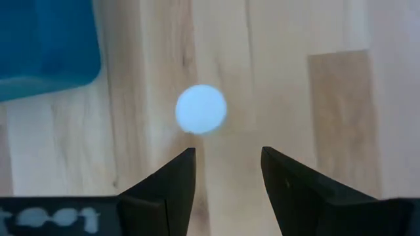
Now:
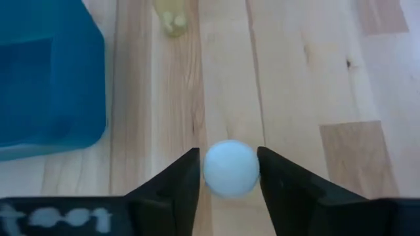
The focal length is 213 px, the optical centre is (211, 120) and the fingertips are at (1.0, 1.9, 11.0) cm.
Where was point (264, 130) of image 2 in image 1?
[253, 65]
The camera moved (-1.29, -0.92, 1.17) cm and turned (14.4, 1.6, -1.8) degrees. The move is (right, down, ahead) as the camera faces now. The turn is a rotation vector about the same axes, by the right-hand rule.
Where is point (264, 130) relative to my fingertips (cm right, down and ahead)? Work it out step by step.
In image 1: (253, 65)
Lens distortion: small
Without the rotation = (253, 65) rotated by (-14.4, -1.6, 1.8) degrees = (246, 121)
Parallax in x = 246 − 264 = -18 px
Pixels from centre = 246 − 211 = 35 px
Depth = (focal length × move right − pixels from centre × move ahead) / parallax = (213 × (-1.29) − 35 × 1.17) / (-18) = (-274.77 − 40.95) / (-18) = -315.72 / (-18) = 17.5 cm
Right of the camera = (x − centre x) × depth / focal length = (264 − 211) × 17.5 / 213 = 4.4 cm
Down from the camera = (y − centre y) × depth / focal length = (130 − 120) × 17.5 / 213 = 0.8 cm
From the fingertips = (right, down, depth) − fingertips = (4.4, 0.8, 17.5) − (1.0, 1.9, 11.0) = (3.4, -1.1, 6.5) cm
Between the fingers? no
